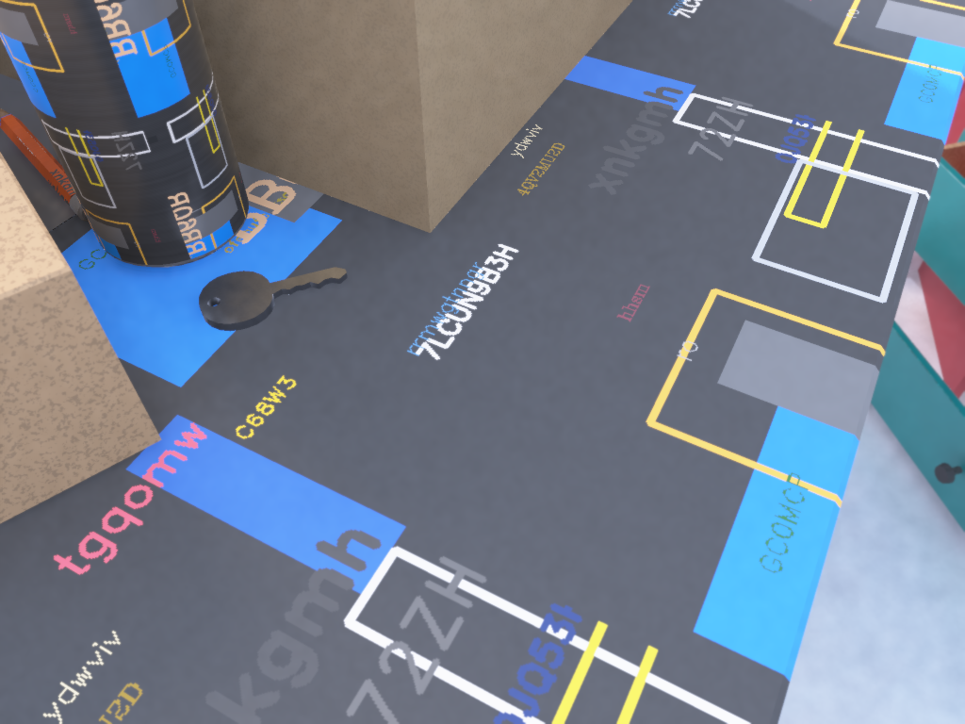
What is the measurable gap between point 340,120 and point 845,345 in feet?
0.587

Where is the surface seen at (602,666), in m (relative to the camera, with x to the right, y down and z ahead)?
(0.028, 0.072, 0.196)

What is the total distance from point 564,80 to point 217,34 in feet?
0.485

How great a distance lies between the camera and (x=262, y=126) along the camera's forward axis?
0.298 meters

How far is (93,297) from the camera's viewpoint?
274 mm

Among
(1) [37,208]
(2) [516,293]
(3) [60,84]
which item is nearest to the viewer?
(3) [60,84]

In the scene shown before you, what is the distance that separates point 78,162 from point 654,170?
7.86 inches

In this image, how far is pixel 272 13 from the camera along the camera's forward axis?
258 millimetres

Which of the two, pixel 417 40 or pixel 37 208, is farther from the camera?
pixel 37 208

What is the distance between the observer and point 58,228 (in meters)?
0.296

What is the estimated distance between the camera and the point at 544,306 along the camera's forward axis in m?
0.271

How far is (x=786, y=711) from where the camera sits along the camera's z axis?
3.206 ft

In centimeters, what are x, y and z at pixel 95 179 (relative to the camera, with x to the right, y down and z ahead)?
(-11.7, -5.5, 25.1)

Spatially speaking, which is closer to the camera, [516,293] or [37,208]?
[516,293]

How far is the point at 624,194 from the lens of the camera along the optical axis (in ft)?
1.008

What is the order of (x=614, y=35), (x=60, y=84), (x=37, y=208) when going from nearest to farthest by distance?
(x=60, y=84) → (x=37, y=208) → (x=614, y=35)

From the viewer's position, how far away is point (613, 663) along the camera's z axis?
0.644ft

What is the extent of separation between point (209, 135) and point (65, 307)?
0.090 metres

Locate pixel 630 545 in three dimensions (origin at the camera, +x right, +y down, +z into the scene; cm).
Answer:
(3.9, 4.8, 21.6)

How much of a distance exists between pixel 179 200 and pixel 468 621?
0.158m

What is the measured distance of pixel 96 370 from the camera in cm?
20.6

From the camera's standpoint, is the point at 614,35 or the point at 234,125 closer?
the point at 234,125
